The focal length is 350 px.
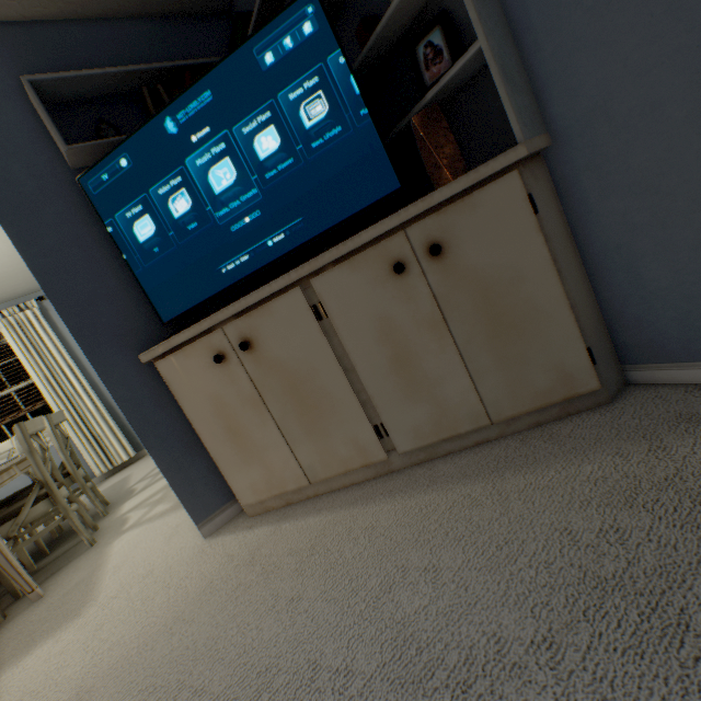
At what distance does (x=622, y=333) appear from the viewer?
49.2 inches

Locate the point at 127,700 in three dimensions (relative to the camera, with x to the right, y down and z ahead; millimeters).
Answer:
(-666, 1045, 1047)

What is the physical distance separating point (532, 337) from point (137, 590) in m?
2.02

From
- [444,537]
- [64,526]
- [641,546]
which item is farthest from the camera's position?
[64,526]

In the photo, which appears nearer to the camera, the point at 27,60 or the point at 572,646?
the point at 572,646

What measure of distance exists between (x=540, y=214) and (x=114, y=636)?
2207mm

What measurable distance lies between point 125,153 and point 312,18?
0.91 metres

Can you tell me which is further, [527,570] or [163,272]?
[163,272]

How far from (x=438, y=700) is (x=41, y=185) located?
2283 millimetres

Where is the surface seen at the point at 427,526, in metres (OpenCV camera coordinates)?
(0.25, 0.57, 1.13)

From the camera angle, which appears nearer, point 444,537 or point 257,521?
point 444,537

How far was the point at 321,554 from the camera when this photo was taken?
4.07 ft

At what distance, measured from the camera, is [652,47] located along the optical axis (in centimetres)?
88

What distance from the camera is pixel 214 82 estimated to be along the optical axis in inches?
52.3

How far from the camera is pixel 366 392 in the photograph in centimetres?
144

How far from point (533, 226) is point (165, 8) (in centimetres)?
221

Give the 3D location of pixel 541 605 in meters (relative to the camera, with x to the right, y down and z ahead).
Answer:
(0.41, 0.55, 0.76)

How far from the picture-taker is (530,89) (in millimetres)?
1109

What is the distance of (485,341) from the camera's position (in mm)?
1269

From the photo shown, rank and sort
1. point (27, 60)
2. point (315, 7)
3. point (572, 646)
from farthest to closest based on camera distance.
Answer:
point (27, 60) > point (315, 7) > point (572, 646)

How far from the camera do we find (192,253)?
1533mm

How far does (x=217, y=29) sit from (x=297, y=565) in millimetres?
2778

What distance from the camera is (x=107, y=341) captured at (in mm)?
1637
